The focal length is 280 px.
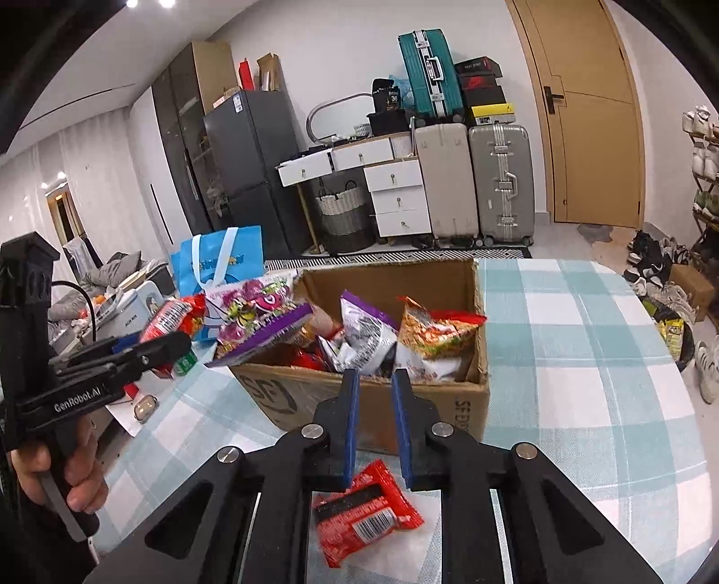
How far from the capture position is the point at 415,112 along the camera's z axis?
1.442 m

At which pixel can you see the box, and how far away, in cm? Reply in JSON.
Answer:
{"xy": [373, 400], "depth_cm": 17.8}

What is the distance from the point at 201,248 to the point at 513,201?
64.18 inches

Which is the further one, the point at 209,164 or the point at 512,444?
the point at 209,164

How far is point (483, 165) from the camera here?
139.2cm

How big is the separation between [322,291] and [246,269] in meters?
0.379

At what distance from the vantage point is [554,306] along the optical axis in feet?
1.123

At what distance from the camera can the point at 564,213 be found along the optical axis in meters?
1.743

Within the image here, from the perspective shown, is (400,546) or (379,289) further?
(379,289)

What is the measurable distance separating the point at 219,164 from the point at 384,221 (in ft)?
5.243

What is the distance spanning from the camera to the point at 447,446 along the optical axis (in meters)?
0.068

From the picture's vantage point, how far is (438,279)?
0.289 m

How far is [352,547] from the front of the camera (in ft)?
0.486

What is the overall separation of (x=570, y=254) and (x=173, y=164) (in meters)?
3.805

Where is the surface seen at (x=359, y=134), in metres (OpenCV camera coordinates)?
(-0.101, -1.343, 1.785)

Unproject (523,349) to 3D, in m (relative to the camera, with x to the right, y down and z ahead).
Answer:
(0.182, 0.046, 0.297)

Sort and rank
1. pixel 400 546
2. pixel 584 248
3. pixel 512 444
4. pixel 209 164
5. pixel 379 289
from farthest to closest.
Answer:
pixel 209 164
pixel 584 248
pixel 379 289
pixel 512 444
pixel 400 546

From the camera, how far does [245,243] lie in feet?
1.993

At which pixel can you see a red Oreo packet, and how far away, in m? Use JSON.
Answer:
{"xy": [364, 517], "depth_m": 0.157}
